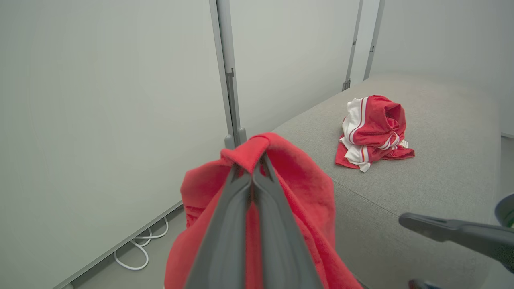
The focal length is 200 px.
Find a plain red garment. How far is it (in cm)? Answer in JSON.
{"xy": [374, 123], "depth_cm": 43.4}
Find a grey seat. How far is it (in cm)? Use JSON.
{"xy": [439, 184], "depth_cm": 38.3}
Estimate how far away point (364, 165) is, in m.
0.431
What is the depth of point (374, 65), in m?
1.310
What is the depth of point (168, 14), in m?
0.516
